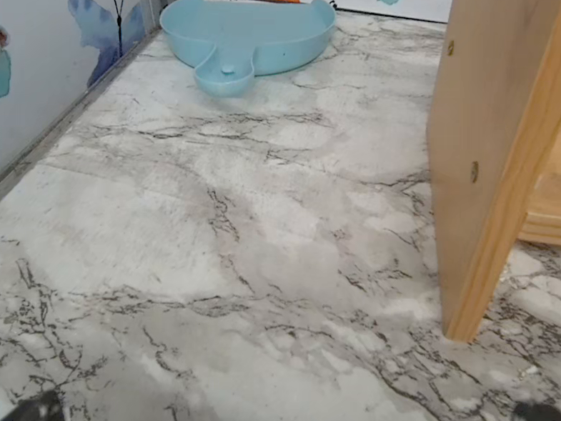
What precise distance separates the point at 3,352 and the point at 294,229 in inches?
5.76

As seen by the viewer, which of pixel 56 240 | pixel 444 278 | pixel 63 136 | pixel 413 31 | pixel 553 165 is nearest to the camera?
pixel 553 165

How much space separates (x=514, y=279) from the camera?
0.244 meters

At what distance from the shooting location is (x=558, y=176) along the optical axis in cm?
18.1

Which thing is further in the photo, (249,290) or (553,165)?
(249,290)

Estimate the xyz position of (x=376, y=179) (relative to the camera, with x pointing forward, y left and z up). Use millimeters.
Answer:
(291, -58, 19)

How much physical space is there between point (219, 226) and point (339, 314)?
0.260 ft

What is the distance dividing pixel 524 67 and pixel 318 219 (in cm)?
14.6

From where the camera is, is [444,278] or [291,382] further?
[444,278]

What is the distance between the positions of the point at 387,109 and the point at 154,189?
0.556ft

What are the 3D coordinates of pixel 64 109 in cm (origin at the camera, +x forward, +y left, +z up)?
(41.9, 19.1, 8.5)

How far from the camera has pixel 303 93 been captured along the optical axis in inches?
13.84

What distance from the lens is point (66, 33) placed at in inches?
15.89

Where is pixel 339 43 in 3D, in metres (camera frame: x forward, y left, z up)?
(0.405, -0.052, 0.137)

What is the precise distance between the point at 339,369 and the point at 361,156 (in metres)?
0.133

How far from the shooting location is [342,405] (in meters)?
0.207

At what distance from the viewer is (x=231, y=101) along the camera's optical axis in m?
0.348

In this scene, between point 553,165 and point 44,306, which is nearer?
point 553,165

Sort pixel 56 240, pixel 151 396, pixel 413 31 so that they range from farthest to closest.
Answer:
pixel 413 31
pixel 56 240
pixel 151 396

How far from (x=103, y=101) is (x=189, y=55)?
0.240 ft

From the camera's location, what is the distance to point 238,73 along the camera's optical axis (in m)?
0.336

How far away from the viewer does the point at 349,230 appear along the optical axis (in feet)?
0.872

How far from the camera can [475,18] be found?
208 millimetres
